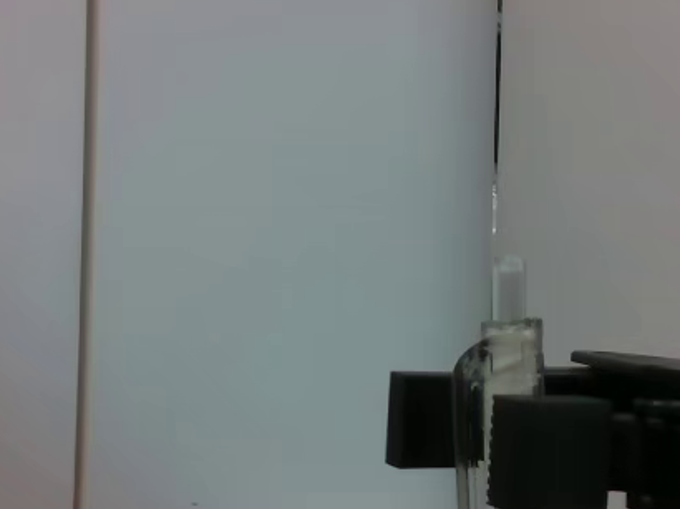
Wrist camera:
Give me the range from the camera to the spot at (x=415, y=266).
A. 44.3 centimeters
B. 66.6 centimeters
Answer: B. 66.6 centimeters
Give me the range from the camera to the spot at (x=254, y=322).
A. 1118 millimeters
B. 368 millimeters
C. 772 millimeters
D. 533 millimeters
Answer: D. 533 millimeters
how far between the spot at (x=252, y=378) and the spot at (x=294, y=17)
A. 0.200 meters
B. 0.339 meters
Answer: A. 0.200 meters
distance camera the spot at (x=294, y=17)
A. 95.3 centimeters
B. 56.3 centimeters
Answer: B. 56.3 centimeters
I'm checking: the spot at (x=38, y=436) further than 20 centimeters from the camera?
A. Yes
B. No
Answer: A. Yes
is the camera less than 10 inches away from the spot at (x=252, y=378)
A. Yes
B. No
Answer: B. No
